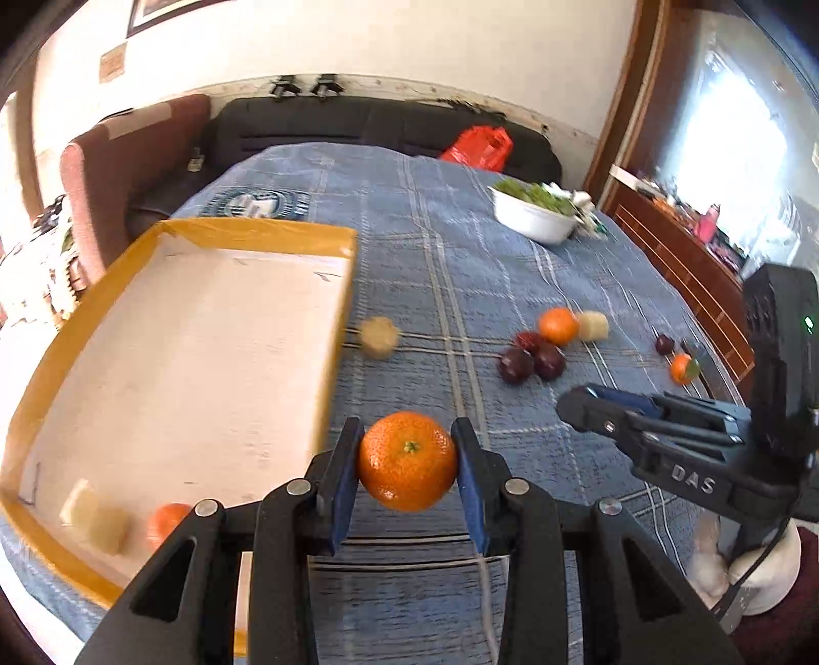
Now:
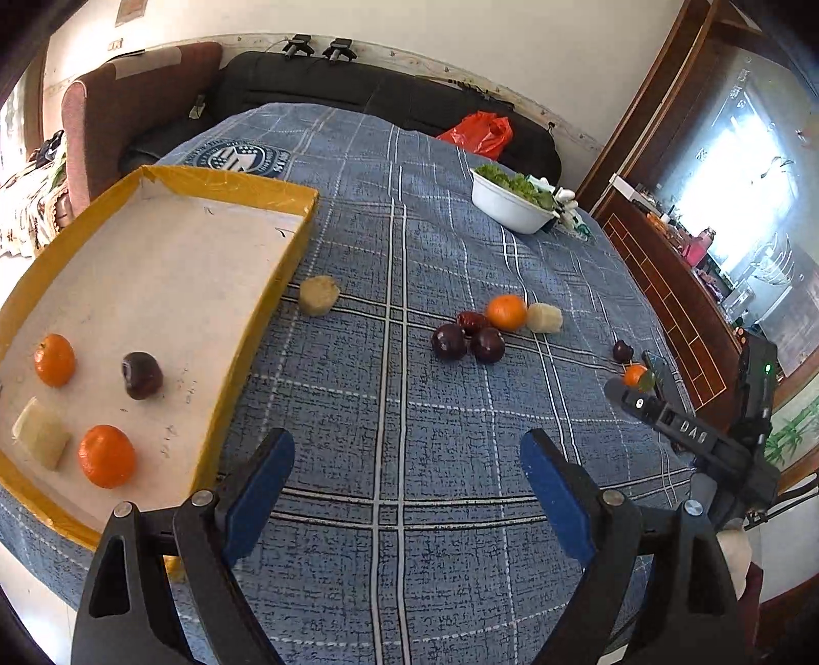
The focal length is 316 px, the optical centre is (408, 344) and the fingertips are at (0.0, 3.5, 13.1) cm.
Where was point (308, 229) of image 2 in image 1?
[354, 270]
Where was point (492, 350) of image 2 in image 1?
[554, 366]
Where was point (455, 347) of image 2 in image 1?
[521, 370]
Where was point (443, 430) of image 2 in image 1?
[525, 454]
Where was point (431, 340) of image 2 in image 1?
[496, 367]
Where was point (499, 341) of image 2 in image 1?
[559, 356]
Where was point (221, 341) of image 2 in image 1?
[289, 398]
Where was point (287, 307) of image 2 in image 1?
[347, 354]
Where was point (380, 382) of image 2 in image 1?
[457, 416]
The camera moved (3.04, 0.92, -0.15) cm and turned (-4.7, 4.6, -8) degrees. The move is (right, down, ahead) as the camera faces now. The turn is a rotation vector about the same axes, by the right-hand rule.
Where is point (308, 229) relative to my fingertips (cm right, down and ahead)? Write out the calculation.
In image 1: (354, 270)
Lens distortion: too large to triangulate
Depth by eye: about 25.4 cm
Right of the camera: about -8.8 cm
Down from the camera: about -10.1 cm
From the fingertips = (right, down, depth) - fingertips = (-8.8, -10.1, 25.4) - (0.0, 3.5, 13.1) = (-8.8, -13.6, 12.3) cm
Between the fingers? no
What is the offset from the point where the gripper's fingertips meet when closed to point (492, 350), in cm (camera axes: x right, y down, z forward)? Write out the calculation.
In image 1: (554, 366)
Lens distortion: too large to triangulate
Depth by eye: about 24.9 cm
Right of the camera: about 6.8 cm
Down from the camera: about 0.5 cm
From the fingertips = (right, down, depth) - fingertips = (6.8, 0.5, 24.9) - (0.0, 3.5, 13.1) = (6.8, -3.0, 11.8) cm
Between the fingers? no
